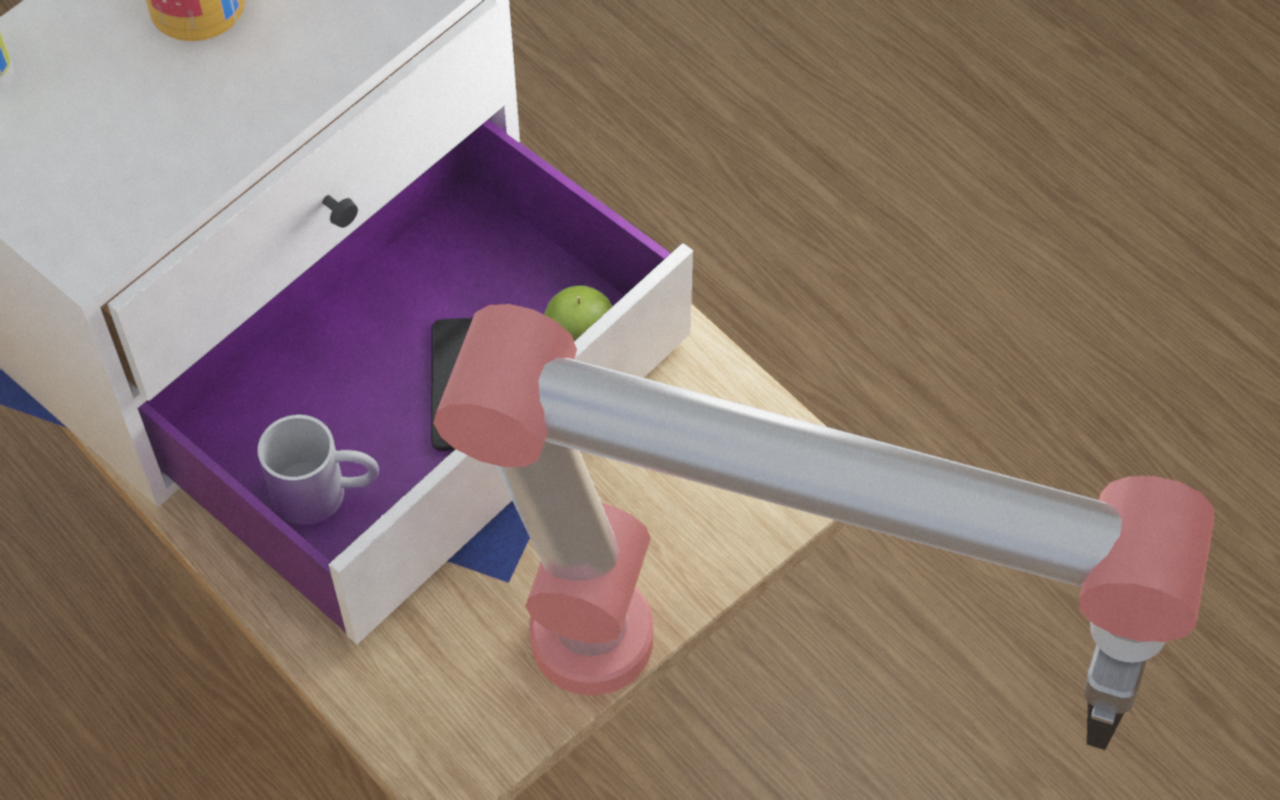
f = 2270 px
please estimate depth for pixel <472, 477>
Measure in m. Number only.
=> 1.99
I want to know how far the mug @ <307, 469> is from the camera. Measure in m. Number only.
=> 2.10
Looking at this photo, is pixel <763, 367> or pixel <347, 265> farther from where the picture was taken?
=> pixel <763, 367>
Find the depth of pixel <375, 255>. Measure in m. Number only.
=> 2.23
